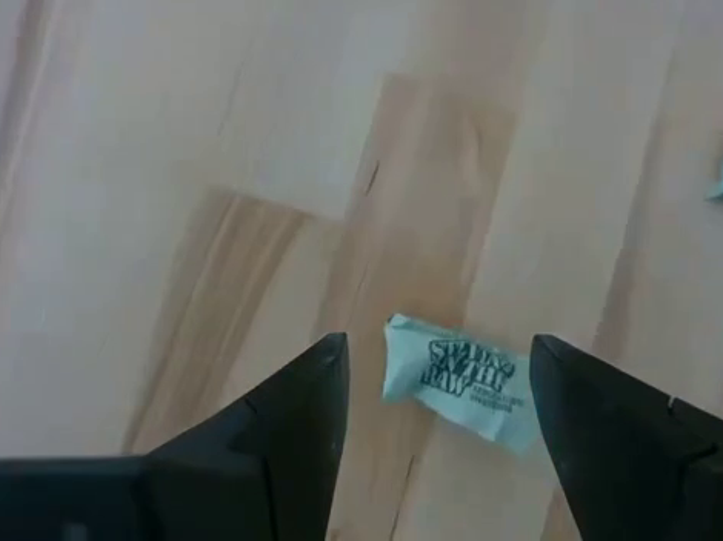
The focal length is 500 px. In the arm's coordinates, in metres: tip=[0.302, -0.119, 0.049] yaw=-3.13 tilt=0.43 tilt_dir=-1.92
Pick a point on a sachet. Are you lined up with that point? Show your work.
Sachet: pixel (459, 378)
Going straight down, the gripper lands at: (410, 344)
Offset right in the picture ≈ 0.015 m
Offset up in the picture ≈ -0.010 m
Picture right, in the arm's axes = (cos(yaw), sin(yaw)) = (cos(-3.13), sin(-3.13)) = (-1.000, -0.012)
Picture up, in the arm's axes = (-sin(yaw), cos(yaw)) = (0.012, -1.000)
Move = offset right · picture right + offset up · picture up = 0.015 · (-1.000, -0.012) + (-0.010) · (0.012, -1.000) = (-0.015, 0.010) m
Goal = tip + move = (0.302, -0.119) + (-0.015, 0.010) = (0.287, -0.109) m
Distance to move = √((-0.015)² + 0.010²) = 0.018 m
Lined up (within 0.02 m)? 0.018 < 0.02, so yes
